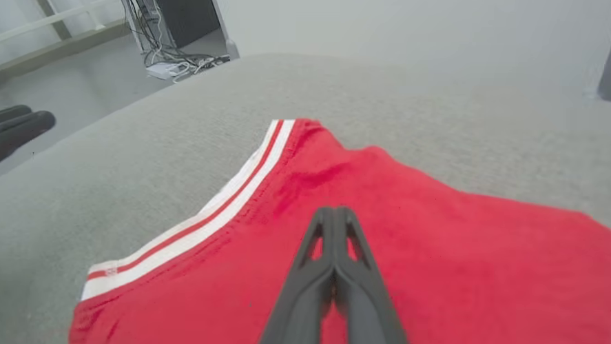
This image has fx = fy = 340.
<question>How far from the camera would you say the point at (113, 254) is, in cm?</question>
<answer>around 21.6 centimeters</answer>
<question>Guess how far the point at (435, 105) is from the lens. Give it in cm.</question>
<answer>around 29.8 centimeters</answer>
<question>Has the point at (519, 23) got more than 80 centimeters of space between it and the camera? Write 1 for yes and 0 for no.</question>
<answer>0</answer>
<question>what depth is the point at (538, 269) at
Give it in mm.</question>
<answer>around 119 millimeters</answer>
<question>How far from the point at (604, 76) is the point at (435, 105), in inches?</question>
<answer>around 14.7 inches</answer>
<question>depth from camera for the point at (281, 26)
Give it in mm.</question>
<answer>around 943 millimeters</answer>
